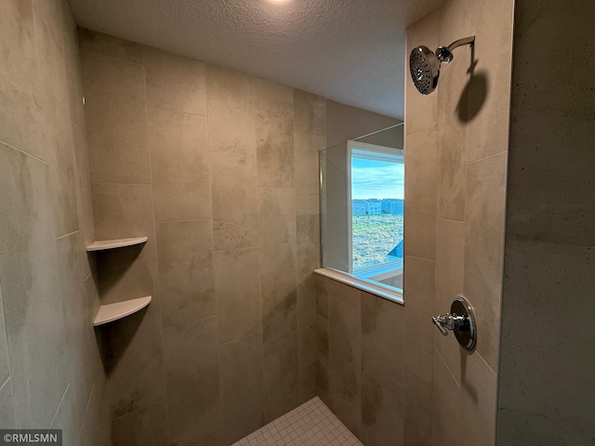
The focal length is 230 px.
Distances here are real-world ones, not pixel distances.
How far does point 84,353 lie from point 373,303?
135 cm

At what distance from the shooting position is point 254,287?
156cm

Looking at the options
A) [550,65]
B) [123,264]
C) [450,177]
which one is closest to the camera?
[550,65]

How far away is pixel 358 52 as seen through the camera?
1.27 meters

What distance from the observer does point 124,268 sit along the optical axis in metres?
1.17

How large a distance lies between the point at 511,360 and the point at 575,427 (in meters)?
0.10

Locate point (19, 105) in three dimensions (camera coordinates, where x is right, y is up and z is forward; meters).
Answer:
(-0.63, 0.27, 0.52)

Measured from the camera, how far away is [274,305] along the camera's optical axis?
1651mm

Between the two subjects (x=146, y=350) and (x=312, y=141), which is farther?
(x=312, y=141)

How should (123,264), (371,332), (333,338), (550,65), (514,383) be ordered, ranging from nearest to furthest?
(550,65) < (514,383) < (123,264) < (371,332) < (333,338)

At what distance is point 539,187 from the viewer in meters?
0.39

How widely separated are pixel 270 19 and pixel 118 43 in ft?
2.48

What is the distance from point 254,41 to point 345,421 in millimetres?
2457

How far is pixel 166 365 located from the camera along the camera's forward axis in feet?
4.28

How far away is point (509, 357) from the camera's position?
1.48ft

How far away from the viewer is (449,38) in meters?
0.91

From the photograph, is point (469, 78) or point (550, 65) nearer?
point (550, 65)

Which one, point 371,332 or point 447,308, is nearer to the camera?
point 447,308

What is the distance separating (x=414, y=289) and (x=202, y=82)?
1.61 meters

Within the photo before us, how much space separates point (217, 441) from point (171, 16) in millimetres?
2364

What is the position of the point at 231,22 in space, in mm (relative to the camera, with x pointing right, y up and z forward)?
(-304, 916, 1048)

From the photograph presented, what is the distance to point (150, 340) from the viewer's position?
1.26 metres

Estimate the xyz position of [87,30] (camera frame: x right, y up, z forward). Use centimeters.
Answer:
(-97, 89, 106)
